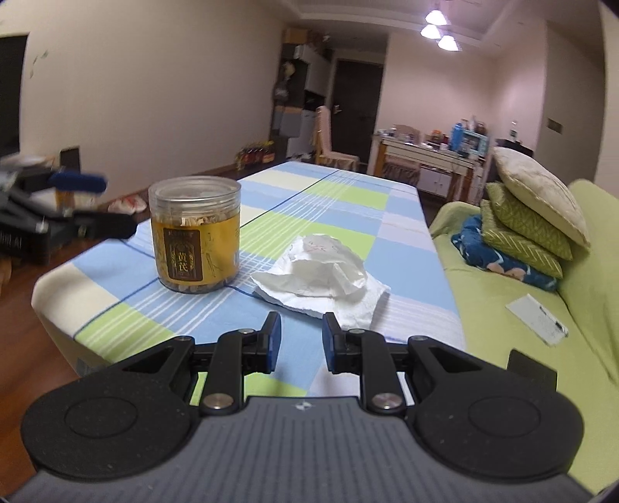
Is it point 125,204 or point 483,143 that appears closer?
point 125,204

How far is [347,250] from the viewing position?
0.25 meters

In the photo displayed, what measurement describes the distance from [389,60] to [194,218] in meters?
5.01

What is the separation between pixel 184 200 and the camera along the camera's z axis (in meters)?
0.22

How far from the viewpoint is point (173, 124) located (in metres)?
2.72

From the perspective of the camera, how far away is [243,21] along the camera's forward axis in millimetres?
3033

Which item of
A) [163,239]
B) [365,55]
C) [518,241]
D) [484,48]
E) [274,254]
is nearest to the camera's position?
[163,239]

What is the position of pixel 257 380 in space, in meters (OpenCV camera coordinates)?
(-0.032, 0.085, 0.178)

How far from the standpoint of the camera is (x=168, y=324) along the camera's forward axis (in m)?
0.21

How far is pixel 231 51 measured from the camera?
3116 mm

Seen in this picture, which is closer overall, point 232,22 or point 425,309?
point 425,309

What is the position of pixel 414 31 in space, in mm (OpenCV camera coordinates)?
(1722, -3505, 3354)

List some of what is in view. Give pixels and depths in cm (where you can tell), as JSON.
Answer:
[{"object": "crumpled white paper towel", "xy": [320, 276], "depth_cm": 25.0}, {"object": "clear plastic jar", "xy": [195, 235]}, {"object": "bench", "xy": [348, 208], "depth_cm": 56.4}]

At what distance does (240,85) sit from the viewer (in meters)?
3.63

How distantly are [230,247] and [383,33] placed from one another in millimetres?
5379

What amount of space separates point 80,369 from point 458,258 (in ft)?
3.96

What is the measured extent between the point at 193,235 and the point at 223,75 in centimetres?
390.5

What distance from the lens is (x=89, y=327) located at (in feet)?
0.61
